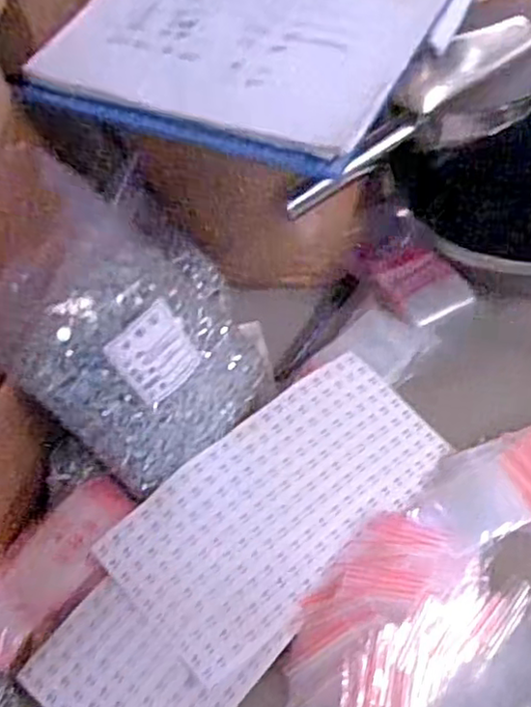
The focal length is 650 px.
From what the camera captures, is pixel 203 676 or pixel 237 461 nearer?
pixel 203 676

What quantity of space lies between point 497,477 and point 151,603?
24.1 centimetres

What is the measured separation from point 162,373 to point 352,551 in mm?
158

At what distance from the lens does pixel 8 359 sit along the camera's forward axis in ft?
1.412

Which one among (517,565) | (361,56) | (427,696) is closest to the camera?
(427,696)

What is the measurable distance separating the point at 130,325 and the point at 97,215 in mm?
110

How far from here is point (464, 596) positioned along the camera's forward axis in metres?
0.368

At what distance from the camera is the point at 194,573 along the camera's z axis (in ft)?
1.325

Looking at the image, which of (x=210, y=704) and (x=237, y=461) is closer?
(x=210, y=704)

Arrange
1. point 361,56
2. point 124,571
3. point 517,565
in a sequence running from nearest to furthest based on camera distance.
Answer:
point 517,565, point 124,571, point 361,56

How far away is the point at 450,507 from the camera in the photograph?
0.407 m

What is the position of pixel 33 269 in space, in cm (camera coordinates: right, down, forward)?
(-13.2, -4.2, 43.6)

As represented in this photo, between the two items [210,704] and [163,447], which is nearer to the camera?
[210,704]

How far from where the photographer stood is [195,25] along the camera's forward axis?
19.58 inches

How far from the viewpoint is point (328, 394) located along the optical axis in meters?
0.470

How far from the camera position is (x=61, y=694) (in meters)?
0.384

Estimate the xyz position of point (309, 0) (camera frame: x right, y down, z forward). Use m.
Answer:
(0.035, -0.221, 0.498)

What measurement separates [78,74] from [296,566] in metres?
0.322

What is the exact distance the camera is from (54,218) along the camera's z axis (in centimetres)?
46.0

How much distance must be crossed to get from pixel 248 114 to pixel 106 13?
136 millimetres

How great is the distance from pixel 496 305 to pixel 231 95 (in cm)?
22.5

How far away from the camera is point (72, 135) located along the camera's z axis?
0.478 meters

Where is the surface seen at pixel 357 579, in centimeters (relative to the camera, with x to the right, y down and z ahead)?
(5.5, 13.9, 38.0)
